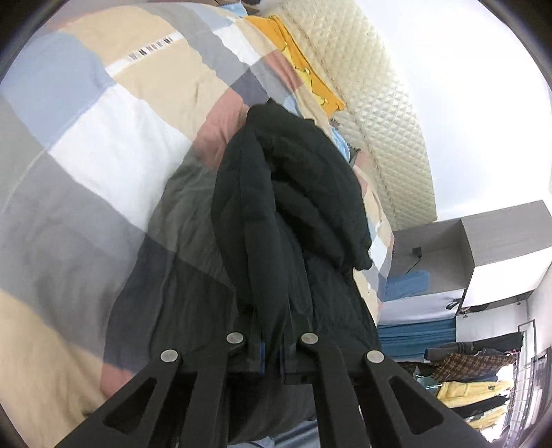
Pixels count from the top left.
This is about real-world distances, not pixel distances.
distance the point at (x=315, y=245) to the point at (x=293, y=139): 21.8 centimetres
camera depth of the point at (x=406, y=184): 118.0 centimetres
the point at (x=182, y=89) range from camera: 28.8 centimetres
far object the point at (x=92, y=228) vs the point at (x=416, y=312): the point at (x=416, y=312)
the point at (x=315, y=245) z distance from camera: 43.7 centimetres
